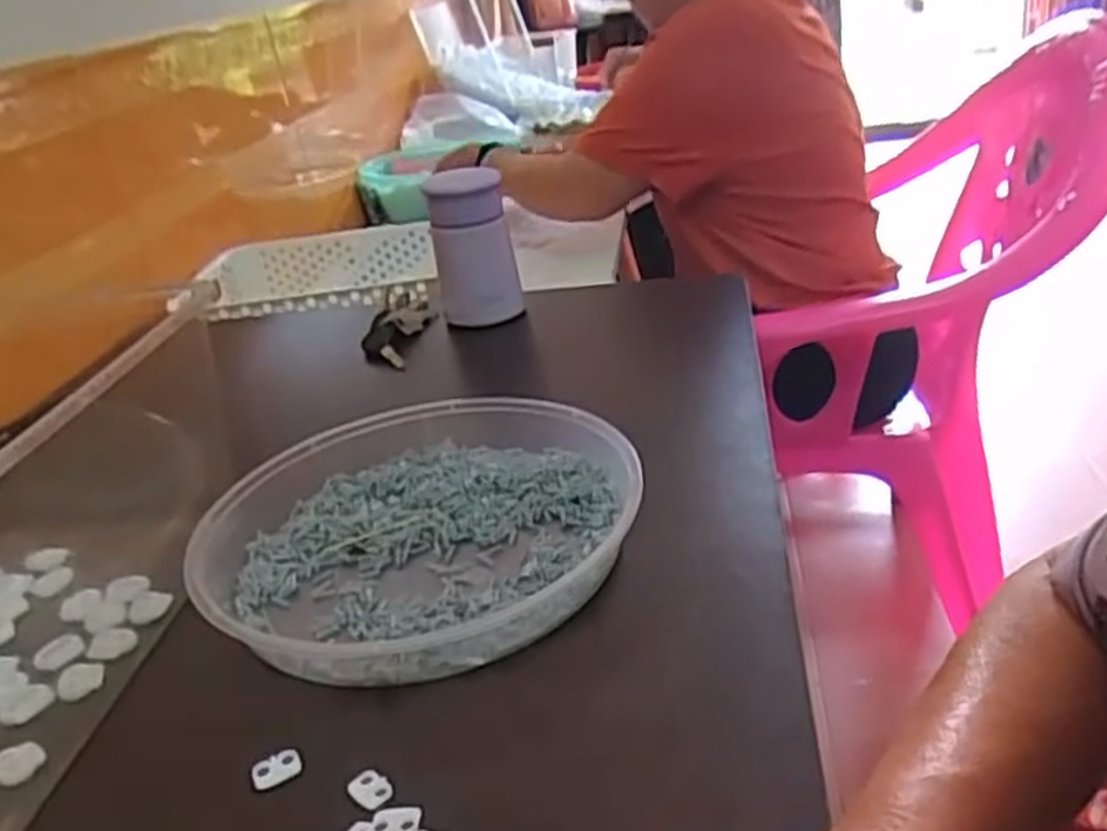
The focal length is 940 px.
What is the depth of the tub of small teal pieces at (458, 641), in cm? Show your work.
Edges: (187, 599), (643, 484)
True span ≈ 25.5 cm
Apparent span = sqrt((643 - 187)^2 + (599 - 484)^2) = 470 px
Depth = focal length * true span / apparent span = 940 * 25.5 / 470 = 51.0 cm
